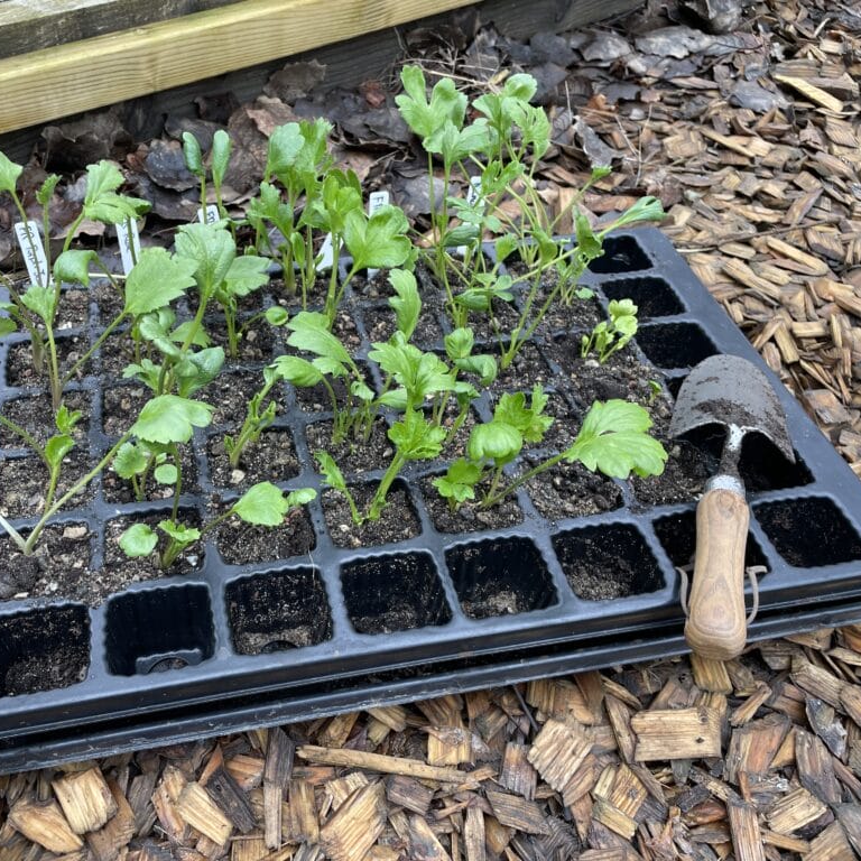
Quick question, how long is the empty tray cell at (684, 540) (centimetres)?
6.8
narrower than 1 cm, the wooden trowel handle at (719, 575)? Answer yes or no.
No
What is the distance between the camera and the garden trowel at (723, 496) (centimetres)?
65.5
